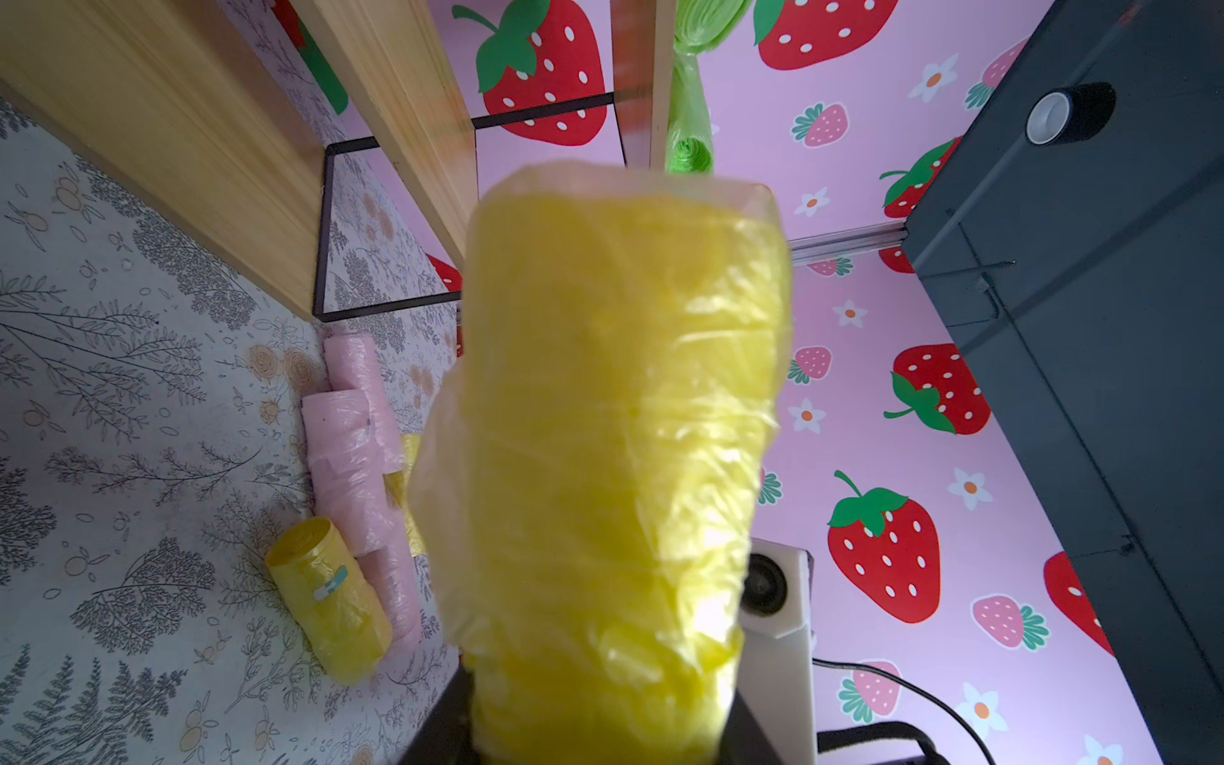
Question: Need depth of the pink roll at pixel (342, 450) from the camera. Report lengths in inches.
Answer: 14.6 inches

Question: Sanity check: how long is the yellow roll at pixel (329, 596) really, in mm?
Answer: 130 millimetres

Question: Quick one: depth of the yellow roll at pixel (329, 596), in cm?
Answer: 32.9 centimetres

